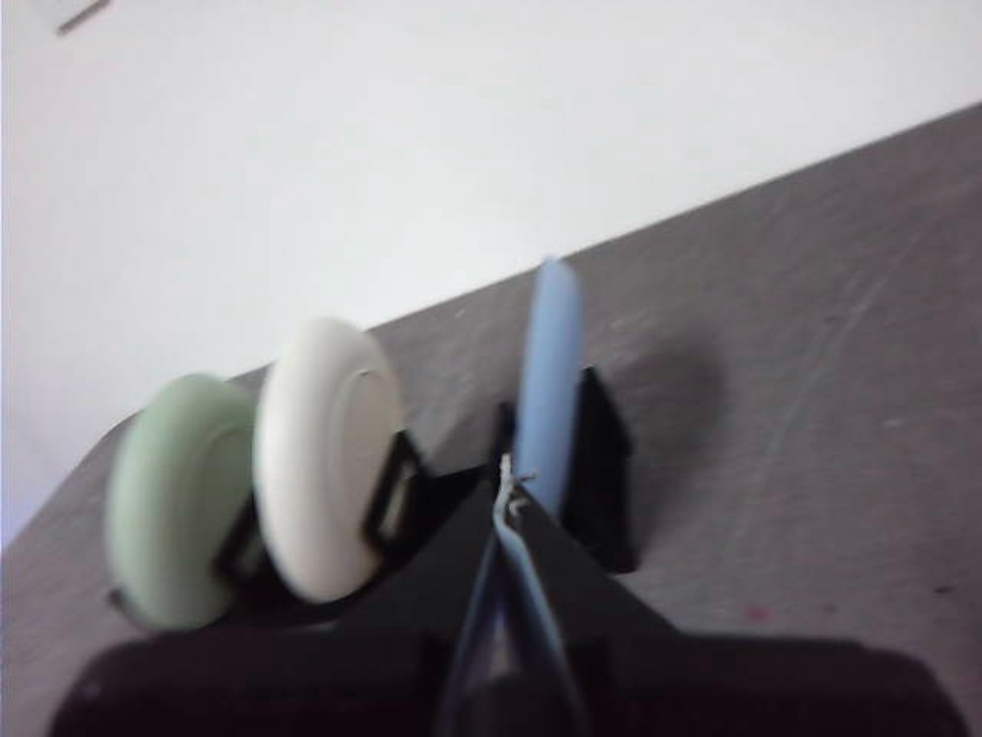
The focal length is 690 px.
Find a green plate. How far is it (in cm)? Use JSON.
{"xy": [181, 472], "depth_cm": 48.6}
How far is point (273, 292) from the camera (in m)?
0.93
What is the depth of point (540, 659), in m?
0.09
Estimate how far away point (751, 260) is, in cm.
64.0
